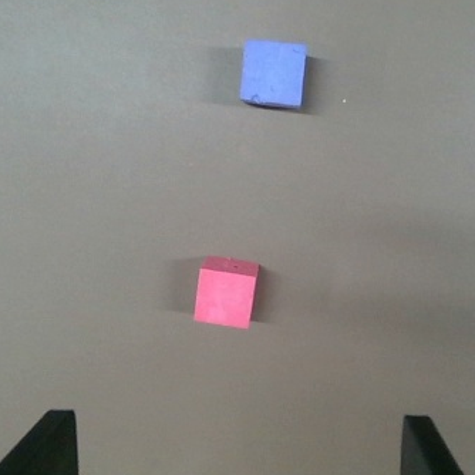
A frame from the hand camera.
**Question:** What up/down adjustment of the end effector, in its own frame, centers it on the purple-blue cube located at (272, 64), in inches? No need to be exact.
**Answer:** 8 inches up

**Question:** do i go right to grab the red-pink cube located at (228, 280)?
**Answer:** no

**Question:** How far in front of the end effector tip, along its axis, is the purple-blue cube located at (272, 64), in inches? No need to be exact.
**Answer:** 16 inches

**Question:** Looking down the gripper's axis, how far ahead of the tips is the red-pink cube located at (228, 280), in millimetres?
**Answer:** 421 millimetres

